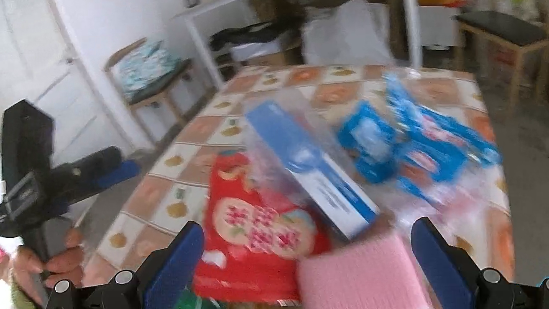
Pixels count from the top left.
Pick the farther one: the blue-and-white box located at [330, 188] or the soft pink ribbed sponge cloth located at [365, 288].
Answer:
The blue-and-white box
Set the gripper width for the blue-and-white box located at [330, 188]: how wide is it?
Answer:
1.9 inches
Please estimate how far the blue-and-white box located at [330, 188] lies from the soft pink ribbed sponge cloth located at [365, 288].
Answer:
4.4 inches
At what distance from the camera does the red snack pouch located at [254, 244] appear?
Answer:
9.4 inches
